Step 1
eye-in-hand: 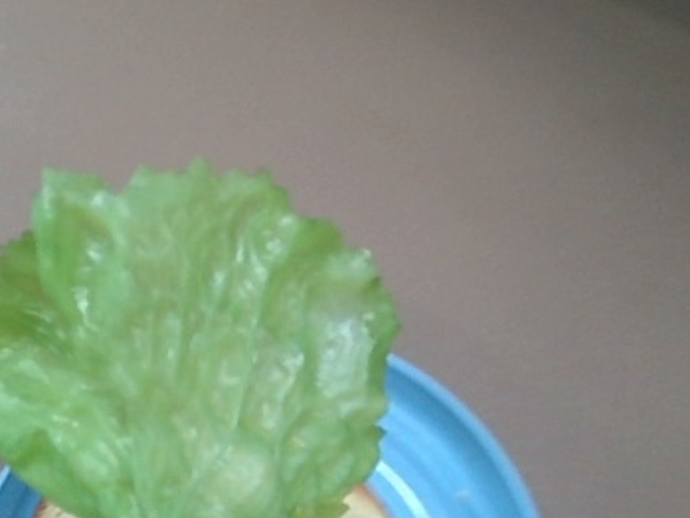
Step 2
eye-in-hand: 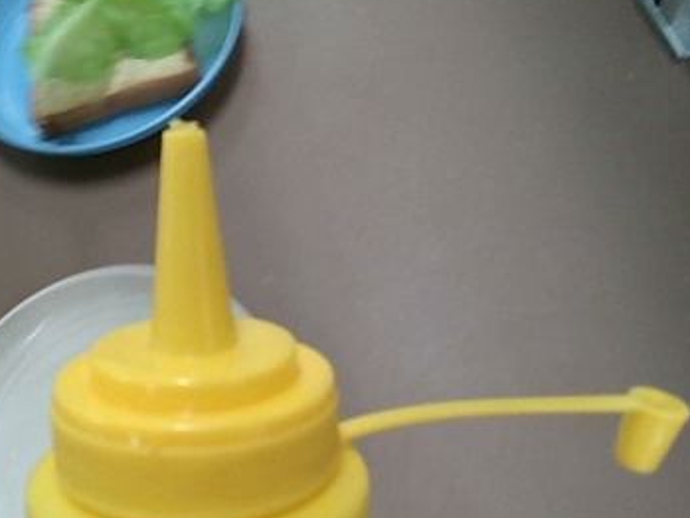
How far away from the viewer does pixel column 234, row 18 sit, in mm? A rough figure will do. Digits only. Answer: 507
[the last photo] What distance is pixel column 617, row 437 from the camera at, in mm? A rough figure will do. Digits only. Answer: 377
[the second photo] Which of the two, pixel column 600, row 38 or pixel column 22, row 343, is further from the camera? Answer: pixel column 600, row 38
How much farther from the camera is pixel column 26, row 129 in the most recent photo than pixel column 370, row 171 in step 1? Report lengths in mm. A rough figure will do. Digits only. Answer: 146
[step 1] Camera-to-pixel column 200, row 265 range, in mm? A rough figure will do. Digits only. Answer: 141
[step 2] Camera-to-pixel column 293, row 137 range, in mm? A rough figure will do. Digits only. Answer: 491
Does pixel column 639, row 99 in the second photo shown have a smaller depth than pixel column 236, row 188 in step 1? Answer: no
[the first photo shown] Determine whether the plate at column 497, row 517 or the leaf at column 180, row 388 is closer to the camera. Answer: leaf
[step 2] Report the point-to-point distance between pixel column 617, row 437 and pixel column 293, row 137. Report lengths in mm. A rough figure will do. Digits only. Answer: 257
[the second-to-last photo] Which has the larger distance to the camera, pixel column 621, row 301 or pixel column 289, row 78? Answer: pixel column 289, row 78
